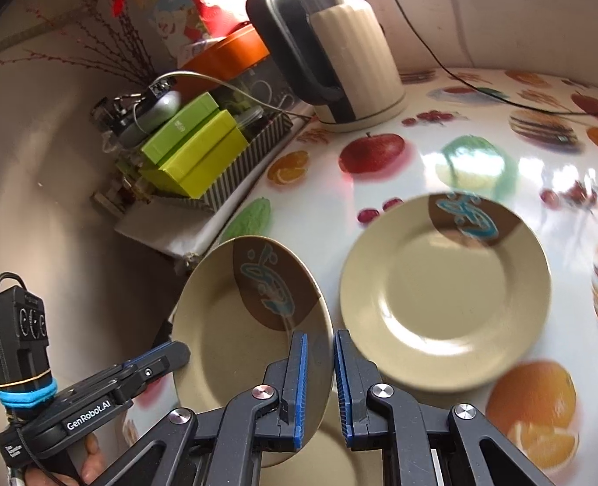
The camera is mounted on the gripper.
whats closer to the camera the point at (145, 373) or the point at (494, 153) The point at (145, 373)
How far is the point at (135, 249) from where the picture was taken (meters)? About 0.904 m
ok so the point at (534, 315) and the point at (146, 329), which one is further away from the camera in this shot The point at (146, 329)
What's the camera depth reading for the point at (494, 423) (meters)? About 0.097 m
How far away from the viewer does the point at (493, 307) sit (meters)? About 0.133 m
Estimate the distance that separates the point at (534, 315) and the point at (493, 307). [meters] About 0.030 m
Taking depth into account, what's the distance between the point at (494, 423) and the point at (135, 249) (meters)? About 1.102 m
